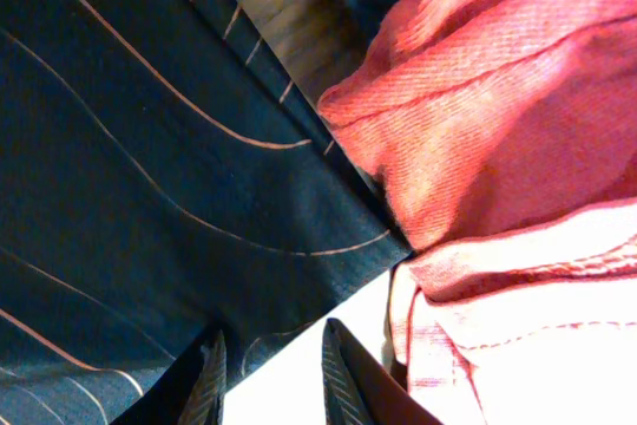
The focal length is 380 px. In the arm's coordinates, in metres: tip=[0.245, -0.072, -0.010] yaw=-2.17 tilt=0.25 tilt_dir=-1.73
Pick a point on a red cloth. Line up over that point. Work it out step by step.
Red cloth: at (490, 111)
Going straight down, the gripper lands at: (264, 337)
Offset right in the picture ~ 0.030 m
Offset up in the picture ~ 0.059 m
Picture right, in the arm's axes = (cos(yaw), sin(yaw)) = (cos(-2.17), sin(-2.17)) = (-0.564, -0.826)
Picture up, in the arm's axes = (-sin(yaw), cos(yaw)) = (0.826, -0.564)
Move = offset right * picture right + offset up * picture up = 0.030 * (-0.564, -0.826) + 0.059 * (0.826, -0.564) = (0.032, -0.058) m
Goal = tip + move = (0.245, -0.072) + (0.032, -0.058) = (0.277, -0.130) m
Length of the move = sqrt(0.032**2 + (-0.058)**2) = 0.066 m
Already lined up (within 0.02 m)? 0.066 >= 0.02, so no
